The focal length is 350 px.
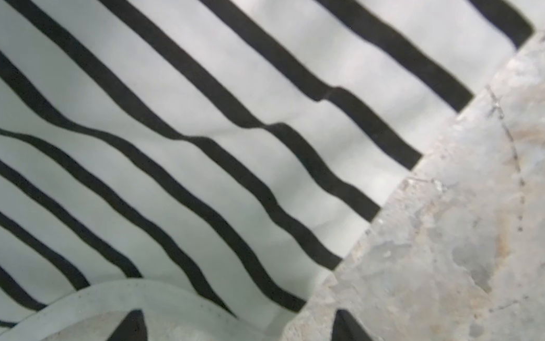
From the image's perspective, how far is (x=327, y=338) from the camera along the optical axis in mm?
136

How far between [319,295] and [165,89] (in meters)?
0.082

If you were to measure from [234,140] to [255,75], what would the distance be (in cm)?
2.0

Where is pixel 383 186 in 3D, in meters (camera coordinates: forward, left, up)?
(0.109, -0.032, -0.004)

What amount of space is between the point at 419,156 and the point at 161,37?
0.260 ft

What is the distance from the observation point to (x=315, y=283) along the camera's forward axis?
12.5 centimetres

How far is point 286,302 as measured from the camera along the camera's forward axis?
0.424 ft

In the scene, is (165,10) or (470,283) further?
(470,283)

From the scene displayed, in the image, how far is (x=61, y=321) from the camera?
0.141 meters

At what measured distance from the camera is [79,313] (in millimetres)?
138

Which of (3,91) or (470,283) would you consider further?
(470,283)

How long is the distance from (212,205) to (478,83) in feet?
0.269

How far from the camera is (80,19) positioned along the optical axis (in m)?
0.091

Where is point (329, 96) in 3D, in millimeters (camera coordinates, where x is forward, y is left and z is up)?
(97, -15, 19)

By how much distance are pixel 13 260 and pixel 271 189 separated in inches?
4.05

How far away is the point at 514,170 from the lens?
0.105 m

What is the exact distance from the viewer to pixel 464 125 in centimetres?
10.0

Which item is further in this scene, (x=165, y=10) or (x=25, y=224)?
(x=25, y=224)

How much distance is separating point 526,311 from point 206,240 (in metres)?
0.104

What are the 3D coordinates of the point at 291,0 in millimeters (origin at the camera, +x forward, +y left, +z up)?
(87, -5, 41)

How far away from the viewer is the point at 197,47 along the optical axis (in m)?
0.093
